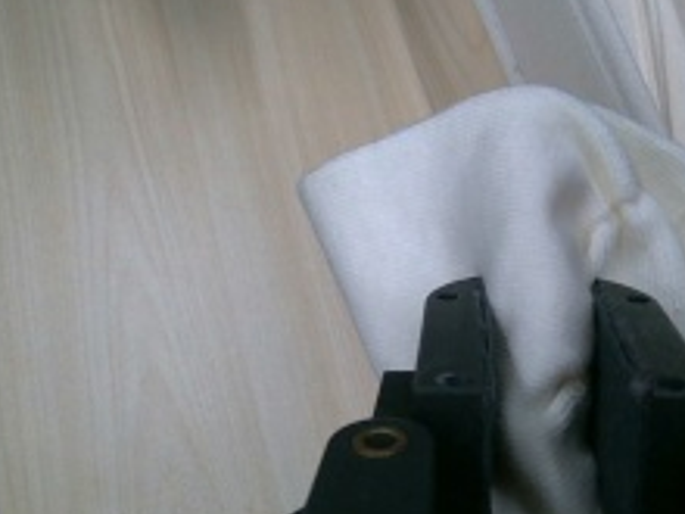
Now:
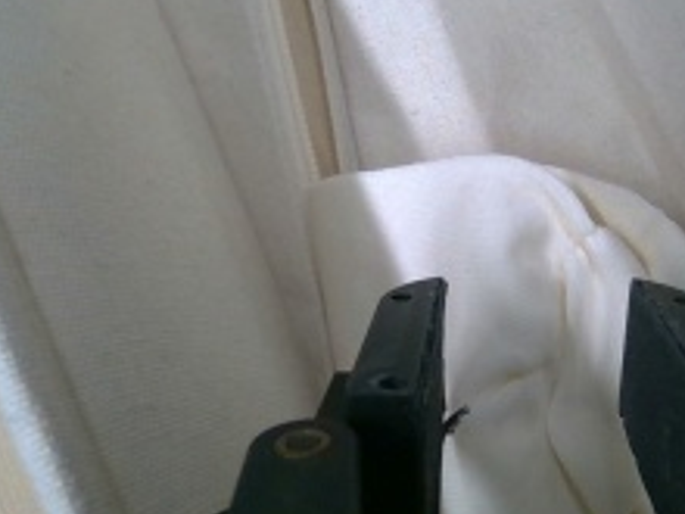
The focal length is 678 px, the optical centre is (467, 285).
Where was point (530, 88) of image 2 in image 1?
out of view
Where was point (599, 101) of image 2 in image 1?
out of view
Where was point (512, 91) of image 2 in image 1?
out of view
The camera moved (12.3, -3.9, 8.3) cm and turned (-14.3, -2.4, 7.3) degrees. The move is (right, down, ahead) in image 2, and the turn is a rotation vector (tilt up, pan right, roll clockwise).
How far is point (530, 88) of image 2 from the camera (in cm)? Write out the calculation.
In image 1: out of view, so can't triangulate
Depth by eye ≈ 16.4 cm
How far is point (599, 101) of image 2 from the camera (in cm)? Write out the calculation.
In image 1: out of view, so can't triangulate
Depth by eye ≈ 16.1 cm
